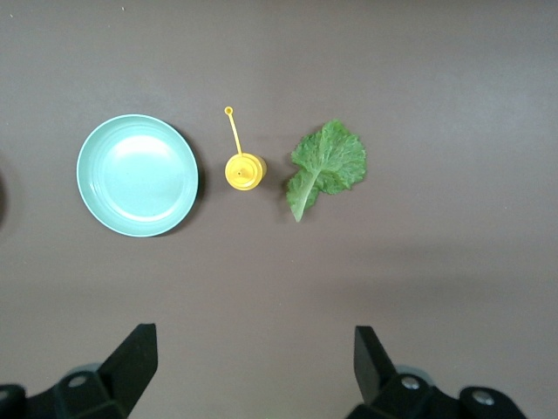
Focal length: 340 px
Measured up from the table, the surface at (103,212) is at 2.0 centimetres.
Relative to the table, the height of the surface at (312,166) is 2.3 centimetres.
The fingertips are 42.0 centimetres off the table.
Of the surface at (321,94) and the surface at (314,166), the surface at (321,94) is lower.
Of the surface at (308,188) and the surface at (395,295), the surface at (308,188) is higher.
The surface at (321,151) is 2.0 centimetres above the table.
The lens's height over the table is 57.3 centimetres.
